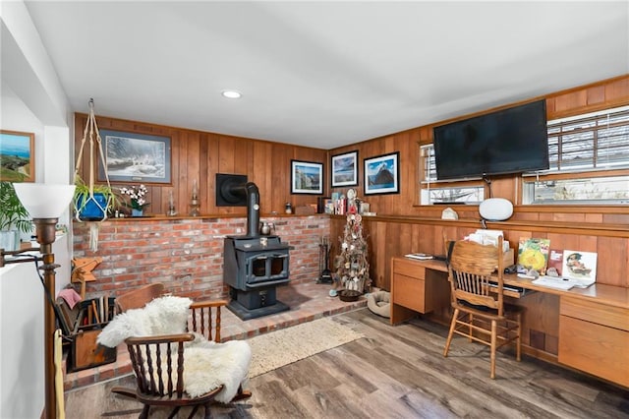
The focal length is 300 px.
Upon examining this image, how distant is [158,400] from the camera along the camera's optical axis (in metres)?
1.56

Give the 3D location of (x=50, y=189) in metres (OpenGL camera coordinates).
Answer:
(-1.06, 0.08, -1.22)

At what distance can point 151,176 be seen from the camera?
373 cm

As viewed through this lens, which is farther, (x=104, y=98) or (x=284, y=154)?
(x=284, y=154)

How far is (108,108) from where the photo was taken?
312 centimetres

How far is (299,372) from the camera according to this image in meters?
2.48

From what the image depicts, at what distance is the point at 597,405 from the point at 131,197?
4.56 metres

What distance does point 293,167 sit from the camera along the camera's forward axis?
16.2 feet

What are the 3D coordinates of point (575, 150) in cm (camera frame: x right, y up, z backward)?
(222, 50, -260)

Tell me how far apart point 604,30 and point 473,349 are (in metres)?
2.60

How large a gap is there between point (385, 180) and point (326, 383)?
278 cm

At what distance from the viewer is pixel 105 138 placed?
11.3ft

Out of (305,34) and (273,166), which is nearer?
(305,34)

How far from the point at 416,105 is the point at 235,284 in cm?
280

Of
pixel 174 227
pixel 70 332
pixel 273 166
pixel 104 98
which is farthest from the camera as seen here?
pixel 273 166

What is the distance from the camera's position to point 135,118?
136 inches

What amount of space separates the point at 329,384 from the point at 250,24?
2.49 metres

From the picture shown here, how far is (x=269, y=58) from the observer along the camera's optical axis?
6.80ft

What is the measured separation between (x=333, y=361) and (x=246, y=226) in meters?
2.22

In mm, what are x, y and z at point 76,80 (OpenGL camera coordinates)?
(-1895, 1028, -2422)

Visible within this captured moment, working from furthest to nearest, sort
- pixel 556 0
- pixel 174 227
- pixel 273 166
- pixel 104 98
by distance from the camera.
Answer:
pixel 273 166 > pixel 174 227 > pixel 104 98 > pixel 556 0

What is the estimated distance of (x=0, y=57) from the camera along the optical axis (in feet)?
4.87

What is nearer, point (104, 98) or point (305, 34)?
point (305, 34)
